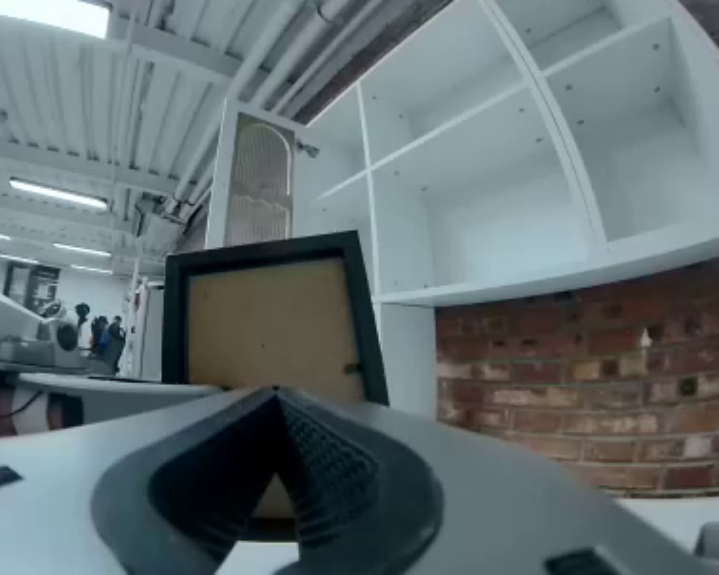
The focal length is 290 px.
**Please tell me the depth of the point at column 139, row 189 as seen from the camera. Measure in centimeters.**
256.2 cm

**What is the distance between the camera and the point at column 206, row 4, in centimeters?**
102.3 cm

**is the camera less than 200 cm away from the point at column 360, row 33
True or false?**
True

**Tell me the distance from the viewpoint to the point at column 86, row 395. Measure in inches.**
3.3 in

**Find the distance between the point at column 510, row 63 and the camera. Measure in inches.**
24.9 in

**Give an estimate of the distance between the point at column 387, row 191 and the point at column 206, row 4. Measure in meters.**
1.663 m

